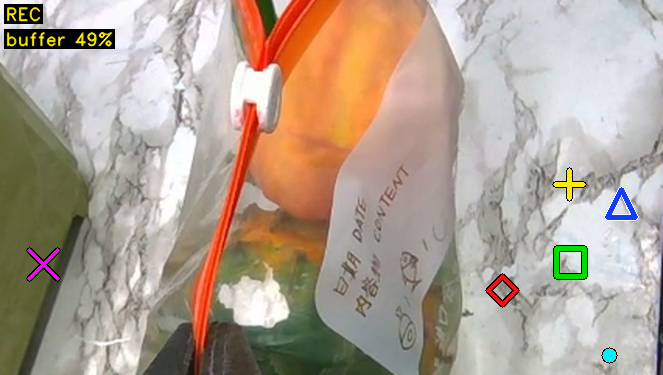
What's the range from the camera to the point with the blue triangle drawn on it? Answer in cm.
39.0 cm.
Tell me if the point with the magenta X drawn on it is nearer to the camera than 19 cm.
No.
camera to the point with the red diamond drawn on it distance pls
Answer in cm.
37.8 cm.
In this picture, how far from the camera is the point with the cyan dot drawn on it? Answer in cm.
35.2 cm.
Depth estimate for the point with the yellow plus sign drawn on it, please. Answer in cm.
40.0 cm.
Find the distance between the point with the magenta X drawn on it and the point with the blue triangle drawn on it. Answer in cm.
33.6 cm.
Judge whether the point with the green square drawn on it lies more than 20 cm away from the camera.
Yes.
